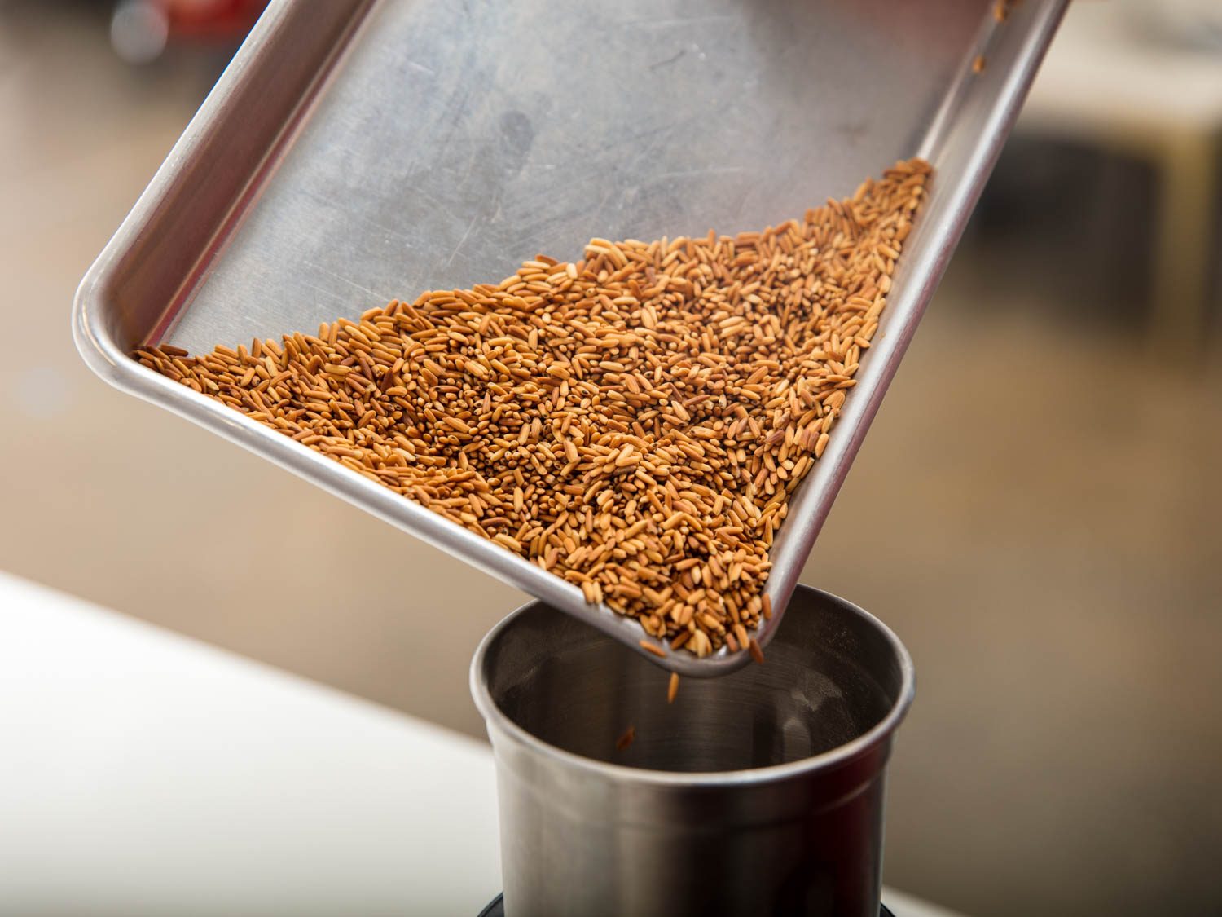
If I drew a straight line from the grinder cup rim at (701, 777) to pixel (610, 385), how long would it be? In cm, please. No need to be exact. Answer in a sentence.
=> The grinder cup rim at (701, 777) and pixel (610, 385) sit about 13cm from each other.
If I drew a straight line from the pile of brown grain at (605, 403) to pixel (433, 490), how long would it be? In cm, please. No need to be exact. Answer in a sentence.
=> The pile of brown grain at (605, 403) and pixel (433, 490) sit about 6cm from each other.
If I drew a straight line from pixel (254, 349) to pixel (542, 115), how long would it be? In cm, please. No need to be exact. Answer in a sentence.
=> Pixel (254, 349) and pixel (542, 115) sit about 11cm from each other.
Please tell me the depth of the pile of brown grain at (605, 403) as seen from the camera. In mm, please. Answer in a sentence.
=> In camera coordinates, the pile of brown grain at (605, 403) has a depth of 458mm.
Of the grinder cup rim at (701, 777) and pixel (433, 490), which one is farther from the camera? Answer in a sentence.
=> As for pixel (433, 490) and the grinder cup rim at (701, 777), the farther away is pixel (433, 490).
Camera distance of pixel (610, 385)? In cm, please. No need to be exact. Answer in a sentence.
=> Pixel (610, 385) sits 46cm from the camera.
